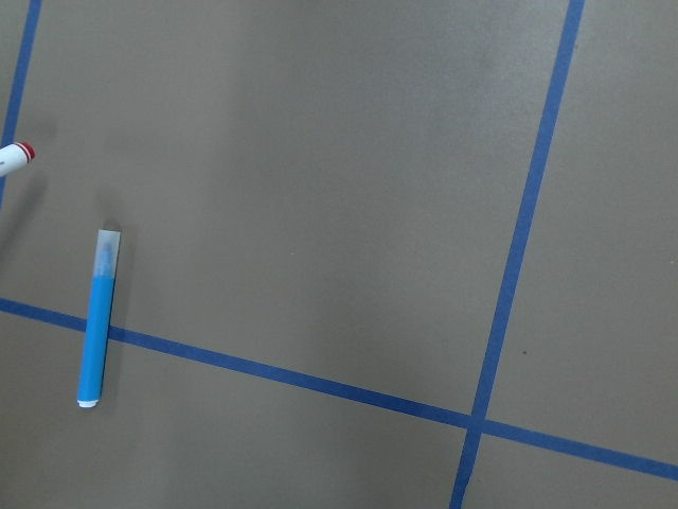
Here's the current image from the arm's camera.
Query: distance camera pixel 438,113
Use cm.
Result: 34.9 centimetres
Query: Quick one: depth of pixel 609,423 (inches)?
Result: 13.2 inches
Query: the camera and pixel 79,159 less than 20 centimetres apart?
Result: no
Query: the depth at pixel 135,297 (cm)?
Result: 37.1 centimetres
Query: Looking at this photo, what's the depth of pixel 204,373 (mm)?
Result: 365 millimetres
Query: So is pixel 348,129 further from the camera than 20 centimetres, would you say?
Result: yes
